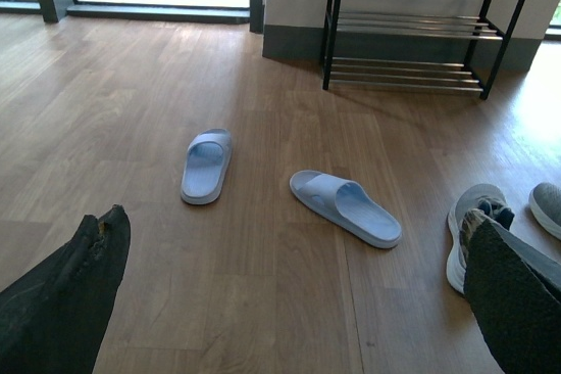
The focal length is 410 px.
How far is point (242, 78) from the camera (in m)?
1.30
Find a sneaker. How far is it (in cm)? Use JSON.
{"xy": [555, 207], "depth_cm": 77.5}
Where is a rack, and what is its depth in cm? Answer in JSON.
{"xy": [457, 77], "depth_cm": 130.5}
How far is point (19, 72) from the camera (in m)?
1.35
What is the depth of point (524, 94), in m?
1.22
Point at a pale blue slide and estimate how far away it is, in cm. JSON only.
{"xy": [338, 199], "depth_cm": 76.4}
